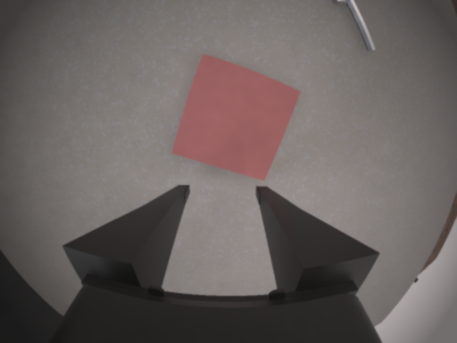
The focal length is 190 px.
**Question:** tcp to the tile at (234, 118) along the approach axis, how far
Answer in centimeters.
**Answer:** Approx. 1.4 cm

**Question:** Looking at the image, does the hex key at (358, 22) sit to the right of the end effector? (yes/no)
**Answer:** Yes

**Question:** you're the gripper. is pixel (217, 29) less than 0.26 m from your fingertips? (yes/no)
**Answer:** Yes

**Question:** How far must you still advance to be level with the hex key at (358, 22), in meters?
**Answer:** Approx. 0.015 m

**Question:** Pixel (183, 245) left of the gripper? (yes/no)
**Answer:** Yes

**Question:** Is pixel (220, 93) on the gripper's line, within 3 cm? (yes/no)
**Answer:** No

